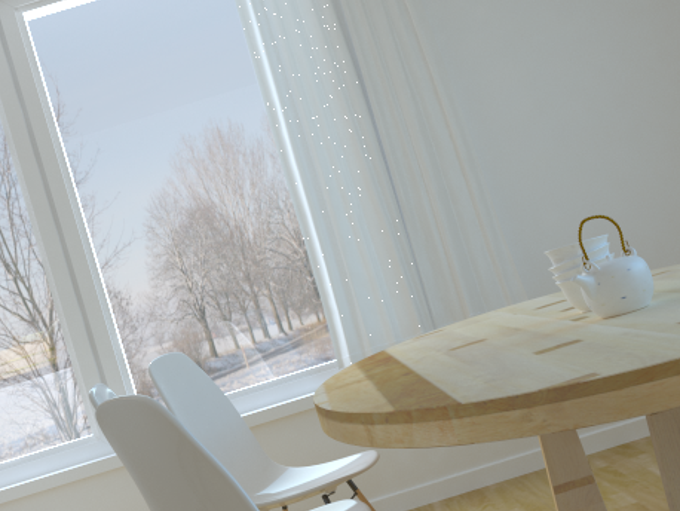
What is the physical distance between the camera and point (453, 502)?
16.8 ft

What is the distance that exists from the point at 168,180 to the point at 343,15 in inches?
38.4

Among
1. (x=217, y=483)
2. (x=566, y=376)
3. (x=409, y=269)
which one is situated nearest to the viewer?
(x=217, y=483)

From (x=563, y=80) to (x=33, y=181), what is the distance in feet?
7.17

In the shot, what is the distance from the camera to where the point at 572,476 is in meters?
3.57

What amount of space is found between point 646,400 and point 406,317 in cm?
324

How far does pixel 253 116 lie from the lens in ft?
17.6

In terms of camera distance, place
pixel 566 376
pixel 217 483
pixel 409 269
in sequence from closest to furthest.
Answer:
pixel 217 483 < pixel 566 376 < pixel 409 269

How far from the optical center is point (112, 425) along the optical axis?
2008mm

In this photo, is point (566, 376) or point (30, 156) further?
point (30, 156)

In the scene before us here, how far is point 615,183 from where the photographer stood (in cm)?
531

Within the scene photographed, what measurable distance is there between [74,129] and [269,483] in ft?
7.14

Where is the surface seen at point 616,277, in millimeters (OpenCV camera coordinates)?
(563, 43, 2708)

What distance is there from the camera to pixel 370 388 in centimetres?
279

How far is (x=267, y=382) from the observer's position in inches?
209

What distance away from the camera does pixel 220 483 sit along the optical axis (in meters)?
1.85

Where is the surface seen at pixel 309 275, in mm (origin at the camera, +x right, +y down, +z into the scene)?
(-125, 80, 5350)

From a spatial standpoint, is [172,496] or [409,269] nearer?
[172,496]

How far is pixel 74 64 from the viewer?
533 centimetres

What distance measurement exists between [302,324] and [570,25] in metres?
1.62

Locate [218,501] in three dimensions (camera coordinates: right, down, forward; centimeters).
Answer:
(-17, 35, 187)

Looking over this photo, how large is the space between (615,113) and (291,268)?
1.44 meters
